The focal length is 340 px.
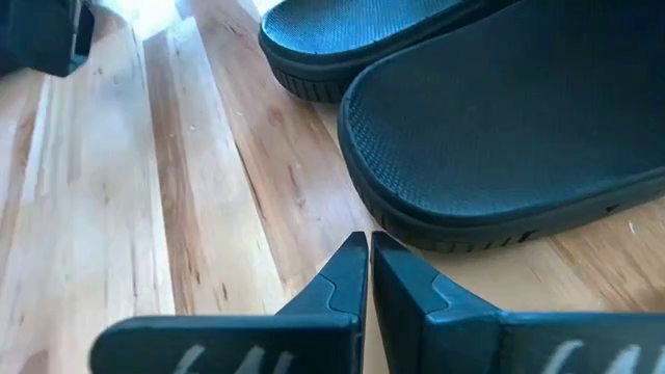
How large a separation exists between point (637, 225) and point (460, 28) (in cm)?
9.8

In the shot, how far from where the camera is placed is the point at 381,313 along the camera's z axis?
0.088 meters

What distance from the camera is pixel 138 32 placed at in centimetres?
26.1

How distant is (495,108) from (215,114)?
141 millimetres

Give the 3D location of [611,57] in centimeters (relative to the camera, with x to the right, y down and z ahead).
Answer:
(9.6, -4.6, 11.7)

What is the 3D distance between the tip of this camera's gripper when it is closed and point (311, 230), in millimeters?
33

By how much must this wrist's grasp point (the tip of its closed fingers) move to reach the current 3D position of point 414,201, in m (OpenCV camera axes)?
(0.013, -0.015, -0.004)

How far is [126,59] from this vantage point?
244 mm

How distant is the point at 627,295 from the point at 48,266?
9.17 inches

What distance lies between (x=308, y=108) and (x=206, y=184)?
0.062 meters

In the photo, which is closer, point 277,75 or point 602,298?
point 602,298

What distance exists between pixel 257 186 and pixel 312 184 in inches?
1.05

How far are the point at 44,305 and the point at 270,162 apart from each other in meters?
0.120

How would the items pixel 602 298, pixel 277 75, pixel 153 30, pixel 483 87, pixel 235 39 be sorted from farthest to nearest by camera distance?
pixel 153 30, pixel 235 39, pixel 277 75, pixel 483 87, pixel 602 298

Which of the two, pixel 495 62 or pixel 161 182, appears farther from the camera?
pixel 161 182

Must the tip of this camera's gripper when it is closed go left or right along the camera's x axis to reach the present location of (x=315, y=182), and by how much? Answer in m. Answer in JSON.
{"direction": "left", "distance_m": 0.021}

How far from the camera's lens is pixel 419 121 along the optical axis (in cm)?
12.3

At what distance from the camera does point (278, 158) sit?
157mm

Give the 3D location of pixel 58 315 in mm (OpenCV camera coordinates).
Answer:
(-122, 55, 145)

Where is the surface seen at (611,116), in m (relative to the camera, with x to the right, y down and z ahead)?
(0.087, -0.023, 0.107)

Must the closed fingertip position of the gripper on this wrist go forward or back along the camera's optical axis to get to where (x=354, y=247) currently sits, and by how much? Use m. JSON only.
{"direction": "back", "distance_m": 0.020}

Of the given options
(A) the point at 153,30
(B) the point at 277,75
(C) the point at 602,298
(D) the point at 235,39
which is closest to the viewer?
(C) the point at 602,298

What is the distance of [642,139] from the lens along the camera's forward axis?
0.100 metres

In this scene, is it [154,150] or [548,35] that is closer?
[548,35]

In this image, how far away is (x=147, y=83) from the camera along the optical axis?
0.220 meters

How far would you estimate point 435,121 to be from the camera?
0.122 meters

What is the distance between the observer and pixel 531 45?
0.129 metres
